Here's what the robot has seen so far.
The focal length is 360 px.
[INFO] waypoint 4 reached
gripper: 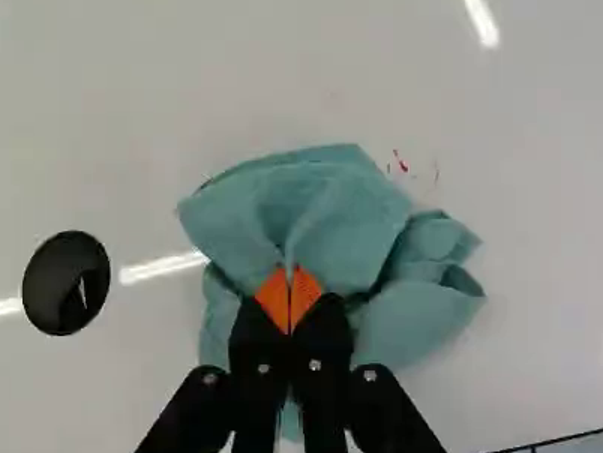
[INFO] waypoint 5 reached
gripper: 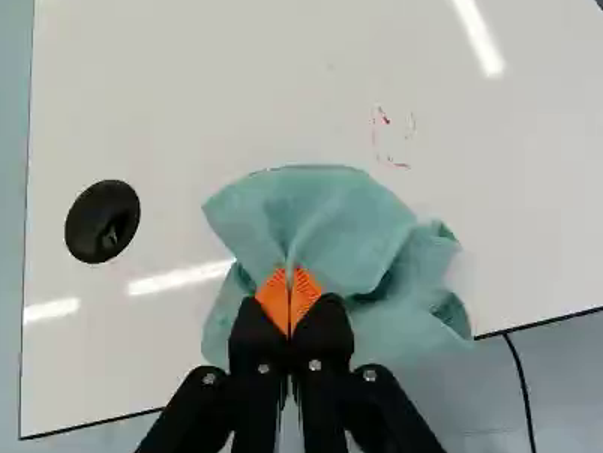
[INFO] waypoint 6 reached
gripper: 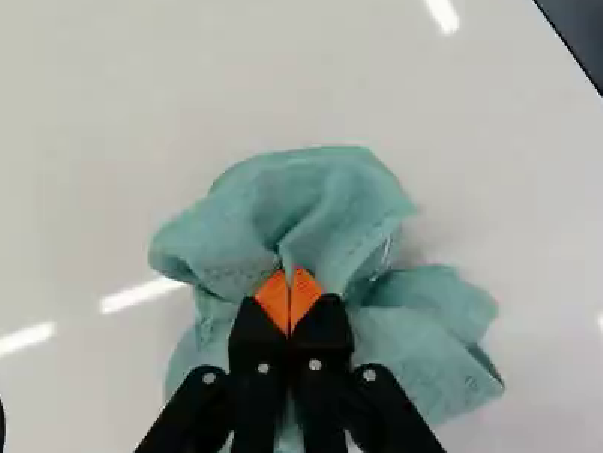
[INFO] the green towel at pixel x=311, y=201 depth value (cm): 17.5
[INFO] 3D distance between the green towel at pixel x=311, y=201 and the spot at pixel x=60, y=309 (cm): 20.8
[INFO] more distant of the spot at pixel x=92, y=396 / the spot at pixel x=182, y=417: spot at pixel x=92, y=396
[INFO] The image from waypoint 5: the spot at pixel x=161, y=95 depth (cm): 37.8
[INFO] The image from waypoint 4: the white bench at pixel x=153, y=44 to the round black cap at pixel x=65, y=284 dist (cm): 22.9
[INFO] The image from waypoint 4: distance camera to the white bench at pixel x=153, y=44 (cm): 32.8
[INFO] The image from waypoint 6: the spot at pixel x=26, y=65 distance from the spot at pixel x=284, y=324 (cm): 33.4
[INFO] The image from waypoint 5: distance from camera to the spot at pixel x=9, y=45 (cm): 163.4
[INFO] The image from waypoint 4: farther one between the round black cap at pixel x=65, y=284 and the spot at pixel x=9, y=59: spot at pixel x=9, y=59
